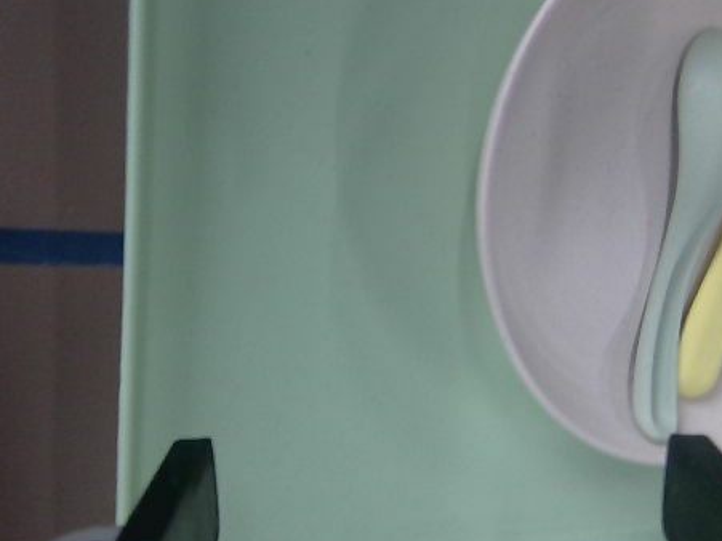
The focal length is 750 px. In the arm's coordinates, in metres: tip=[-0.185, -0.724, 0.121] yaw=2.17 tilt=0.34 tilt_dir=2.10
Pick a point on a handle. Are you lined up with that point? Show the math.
Handle: at (717, 301)
Going straight down, the gripper lands at: (339, 342)
Error right in the picture ≈ 0.146 m
Error up in the picture ≈ -0.003 m
Picture right, in the arm's axes = (cos(yaw), sin(yaw)) = (cos(2.17), sin(2.17)) = (-0.564, 0.826)
Picture up, in the arm's axes = (-sin(yaw), cos(yaw)) = (-0.826, -0.564)
Move = error right * picture right + error up * picture up = 0.146 * (-0.564, 0.826) + (-0.003) * (-0.826, -0.564) = (-0.080, 0.122) m
New position = tip + move = (-0.185, -0.724) + (-0.080, 0.122) = (-0.265, -0.602) m
Length of the move = sqrt((-0.080)^2 + 0.122^2) = 0.146 m
Lined up (within 0.02 m)? 0.146 >= 0.02, so no
